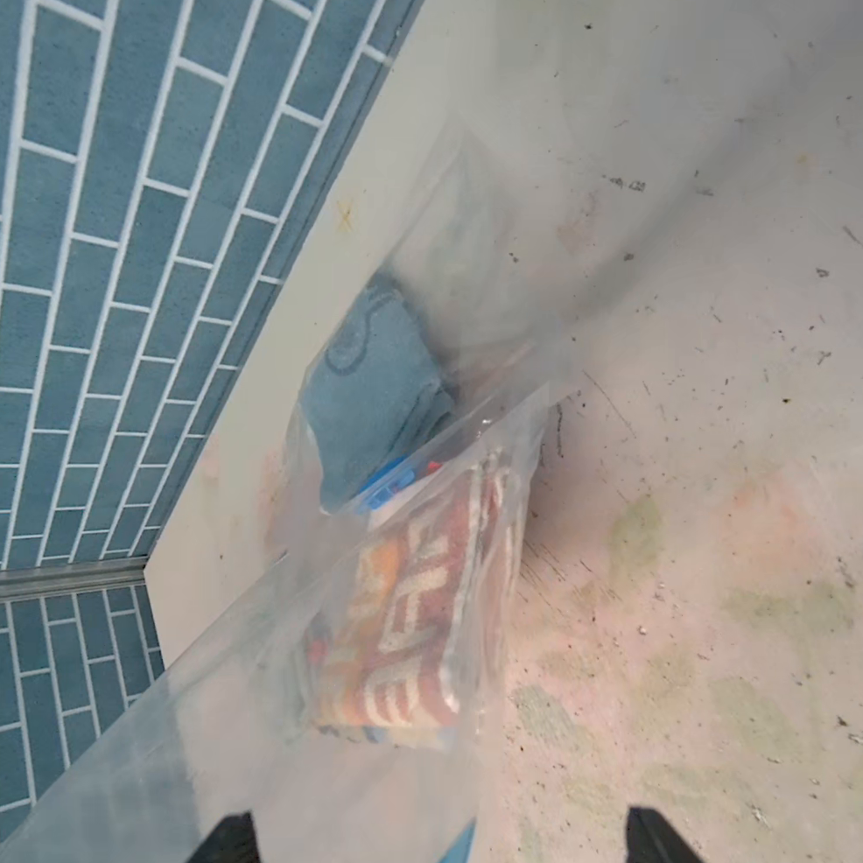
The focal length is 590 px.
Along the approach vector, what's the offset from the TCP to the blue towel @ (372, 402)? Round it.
Roughly 14 in.
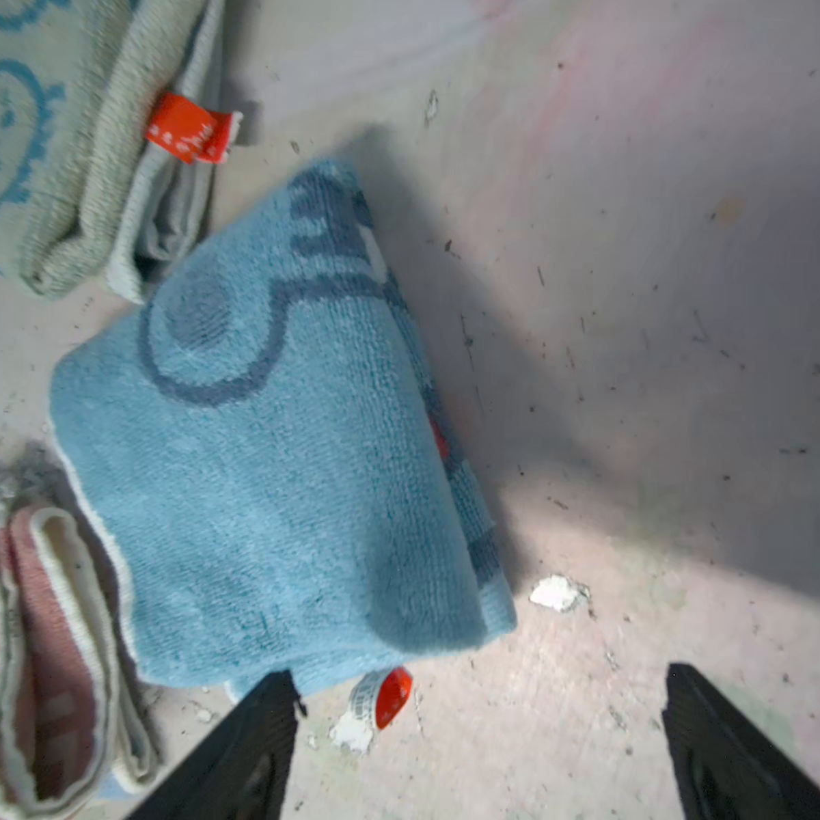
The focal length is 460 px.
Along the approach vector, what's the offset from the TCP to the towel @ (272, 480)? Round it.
Roughly 2 in.
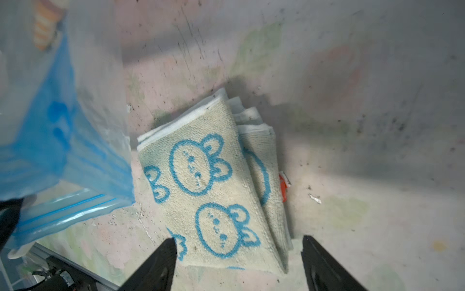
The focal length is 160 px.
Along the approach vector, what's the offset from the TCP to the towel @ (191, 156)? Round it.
Roughly 3 in.
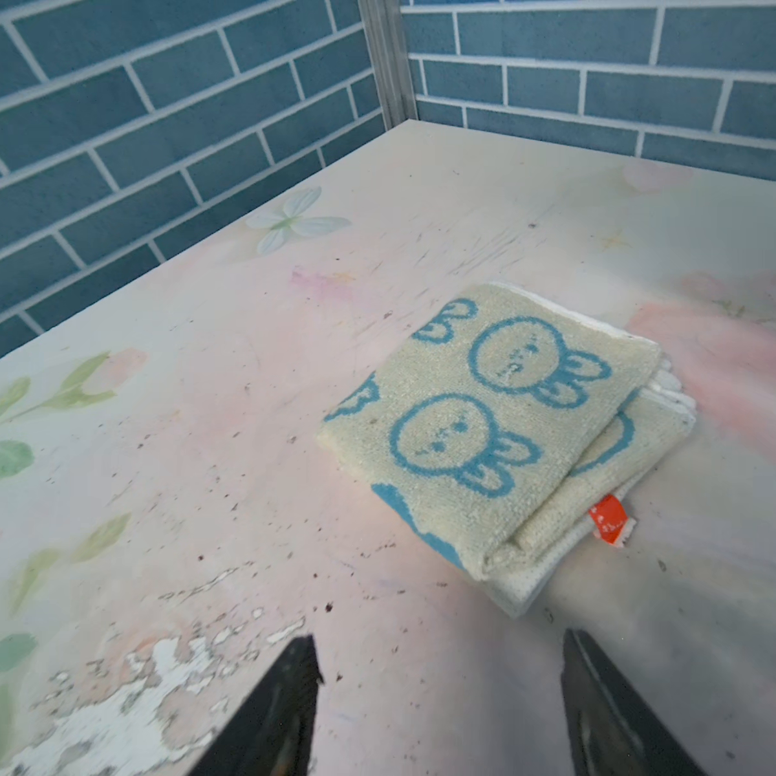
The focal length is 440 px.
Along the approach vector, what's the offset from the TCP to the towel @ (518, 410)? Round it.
Roughly 4 in.
